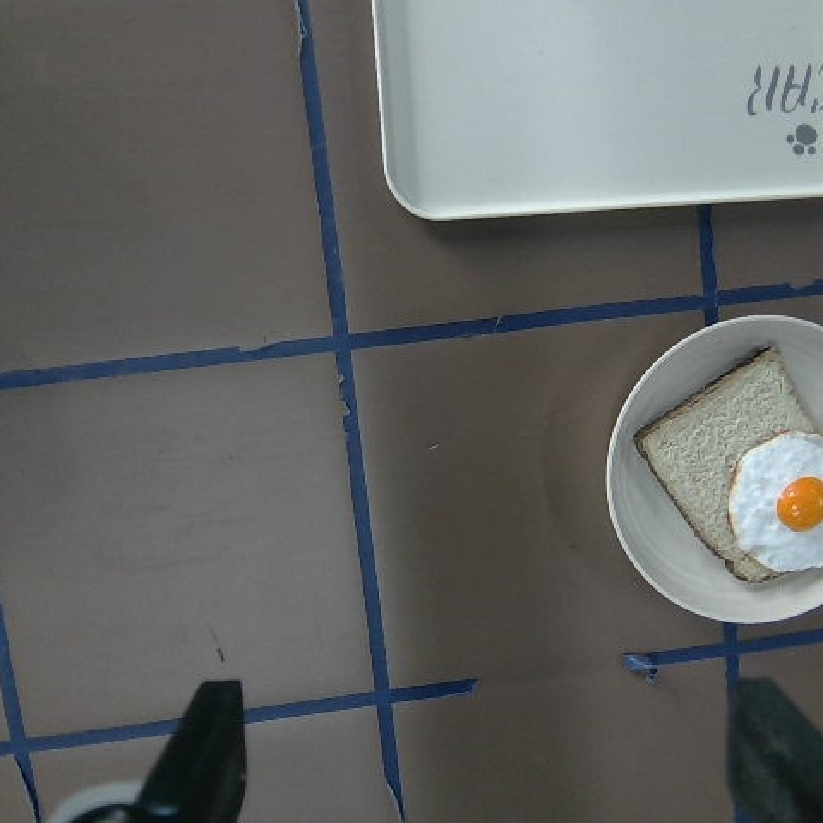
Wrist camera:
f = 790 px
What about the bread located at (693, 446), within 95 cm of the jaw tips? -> yes
